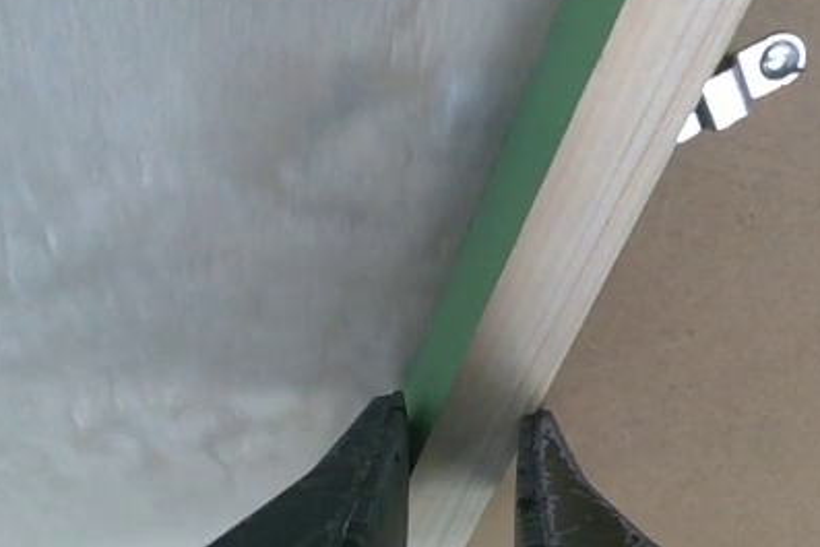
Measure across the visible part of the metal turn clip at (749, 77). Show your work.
Actual size ≈ 2.0 cm
Edges: (682, 127), (800, 41)
Apparent size = sqrt((800 - 682)^2 + (127 - 41)^2) = 146 px
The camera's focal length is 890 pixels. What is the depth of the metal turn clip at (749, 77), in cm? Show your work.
Distance = focal length * actual size / apparent size = 890 * 2.0 / 146 = 12.2 cm
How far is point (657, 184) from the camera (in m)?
0.13
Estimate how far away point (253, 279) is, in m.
0.14
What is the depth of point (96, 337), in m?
0.14
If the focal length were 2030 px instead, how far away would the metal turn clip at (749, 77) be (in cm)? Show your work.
Distance = focal length * actual size / apparent size = 2030 * 2.0 / 146 = 27.8 cm
